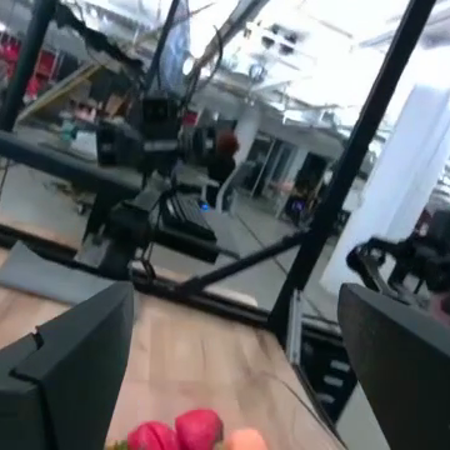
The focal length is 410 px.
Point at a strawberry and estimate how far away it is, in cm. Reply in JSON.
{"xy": [199, 424], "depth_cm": 38.7}
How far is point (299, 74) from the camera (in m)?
4.848
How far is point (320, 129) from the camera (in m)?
4.774
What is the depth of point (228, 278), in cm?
78.8
